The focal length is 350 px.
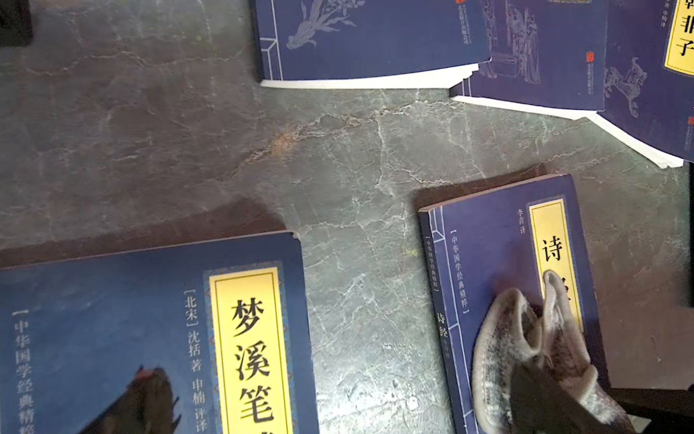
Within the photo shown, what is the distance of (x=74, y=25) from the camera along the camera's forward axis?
15.0 centimetres

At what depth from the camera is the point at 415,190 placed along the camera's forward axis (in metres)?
0.22

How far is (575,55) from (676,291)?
23.6 centimetres

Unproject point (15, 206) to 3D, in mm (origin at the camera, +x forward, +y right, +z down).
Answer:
(144, -138, -4)

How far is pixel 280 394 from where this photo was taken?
0.539ft

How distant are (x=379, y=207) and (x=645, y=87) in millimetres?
285

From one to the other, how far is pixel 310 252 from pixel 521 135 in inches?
7.17

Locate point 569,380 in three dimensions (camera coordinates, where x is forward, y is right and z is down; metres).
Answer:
(0.211, 0.127, 0.087)

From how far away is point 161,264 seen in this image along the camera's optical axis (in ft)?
0.51

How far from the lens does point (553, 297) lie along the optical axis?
0.759ft

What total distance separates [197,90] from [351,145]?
0.287 ft

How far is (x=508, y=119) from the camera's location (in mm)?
257

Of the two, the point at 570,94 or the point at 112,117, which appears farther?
the point at 570,94

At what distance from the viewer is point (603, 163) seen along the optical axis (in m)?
0.30

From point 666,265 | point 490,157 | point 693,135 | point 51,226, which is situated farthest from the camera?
point 666,265

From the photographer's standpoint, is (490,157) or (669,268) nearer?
(490,157)

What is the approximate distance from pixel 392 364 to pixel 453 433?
0.204 ft

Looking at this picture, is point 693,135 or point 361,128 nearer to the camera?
point 361,128

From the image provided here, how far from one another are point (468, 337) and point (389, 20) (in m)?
0.18

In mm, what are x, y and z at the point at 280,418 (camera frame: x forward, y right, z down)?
(165, -30, 83)

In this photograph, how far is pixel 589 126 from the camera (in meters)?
0.29

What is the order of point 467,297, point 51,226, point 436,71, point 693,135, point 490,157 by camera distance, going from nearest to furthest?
point 51,226 → point 436,71 → point 467,297 → point 490,157 → point 693,135

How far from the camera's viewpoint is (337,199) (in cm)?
20.0
